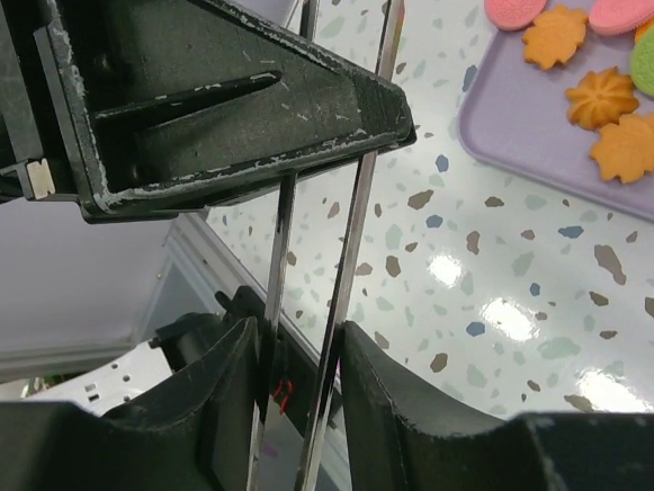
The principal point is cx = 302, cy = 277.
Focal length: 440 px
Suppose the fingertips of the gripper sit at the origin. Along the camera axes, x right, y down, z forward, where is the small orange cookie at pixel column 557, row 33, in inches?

[7.2, -7.6, 6.4]

